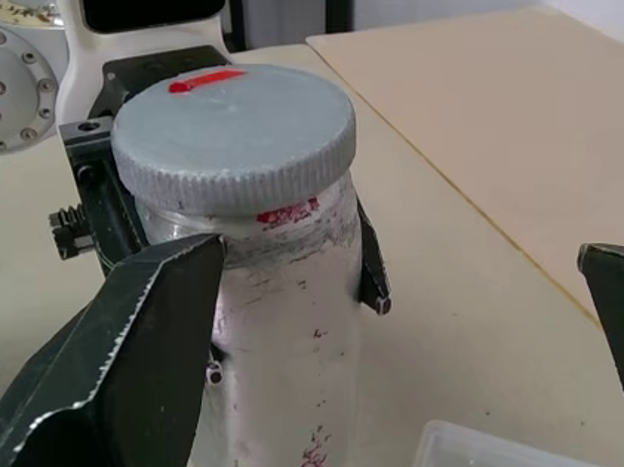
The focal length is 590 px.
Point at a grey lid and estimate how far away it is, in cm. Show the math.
Location: (254, 143)
Edge pixels: (115, 156), (354, 126)
Apparent span = √((354 - 115)² + (156 - 126)²) = 241 px
Actual span ≈ 4.7 cm
Distance = focal length × actual span / apparent span = 590 × 4.7 / 241 = 11.5 cm
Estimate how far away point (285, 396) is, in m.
0.138
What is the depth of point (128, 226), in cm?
13.9
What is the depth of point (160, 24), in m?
0.169
